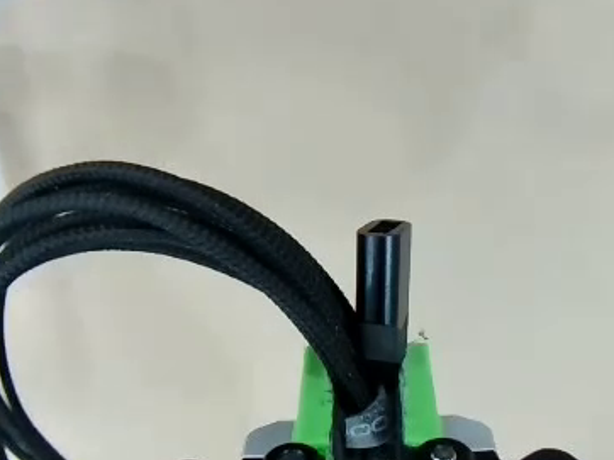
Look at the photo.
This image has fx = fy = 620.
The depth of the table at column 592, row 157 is 34.1 centimeters.
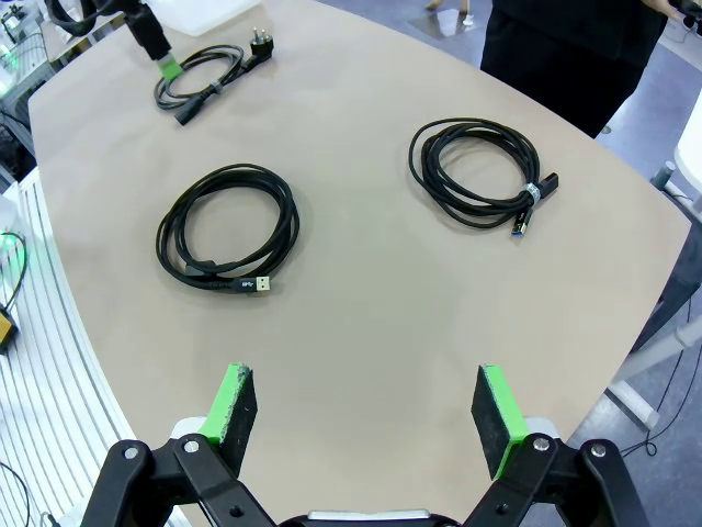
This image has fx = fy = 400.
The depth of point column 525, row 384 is 30.2 centimeters.
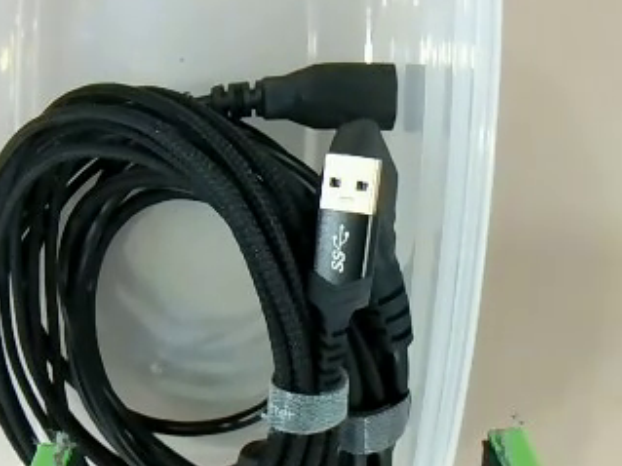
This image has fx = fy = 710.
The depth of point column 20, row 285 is 24.0 centimeters.
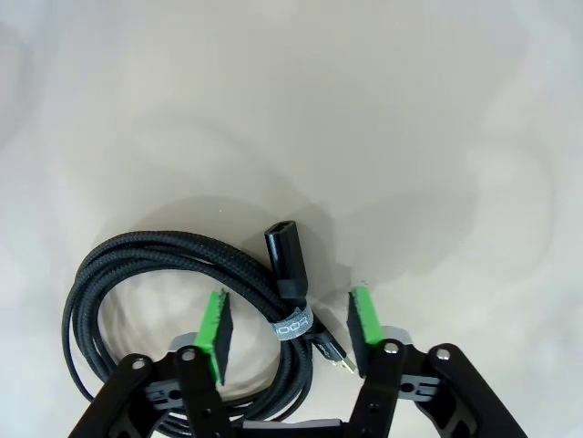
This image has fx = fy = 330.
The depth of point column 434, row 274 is 15.5 centimeters.
